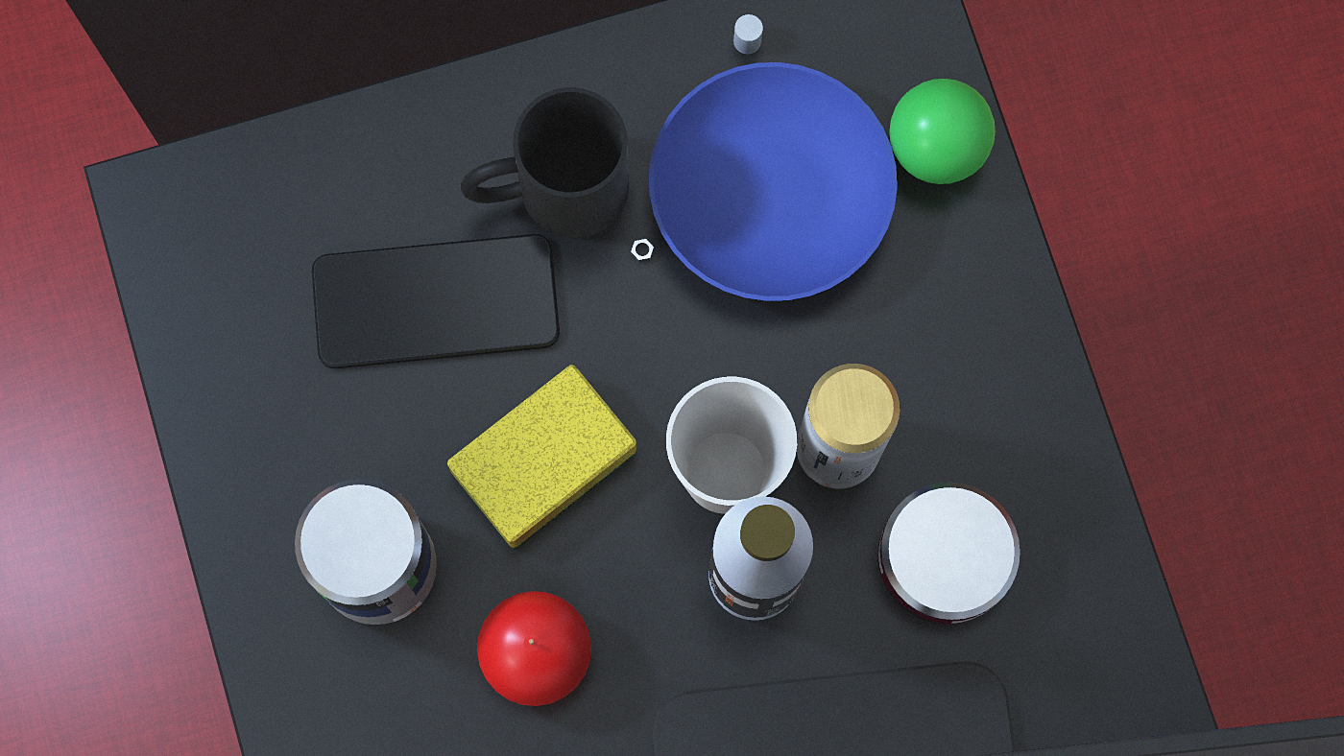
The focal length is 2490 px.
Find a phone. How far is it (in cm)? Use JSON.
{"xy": [435, 301], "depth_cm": 157.9}
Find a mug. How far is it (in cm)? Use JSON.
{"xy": [563, 159], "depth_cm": 160.4}
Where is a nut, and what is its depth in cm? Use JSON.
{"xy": [645, 244], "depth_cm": 159.1}
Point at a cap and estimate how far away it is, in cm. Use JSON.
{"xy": [748, 34], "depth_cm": 160.0}
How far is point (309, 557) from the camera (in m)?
1.442
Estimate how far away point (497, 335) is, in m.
1.575
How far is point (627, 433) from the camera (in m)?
1.535
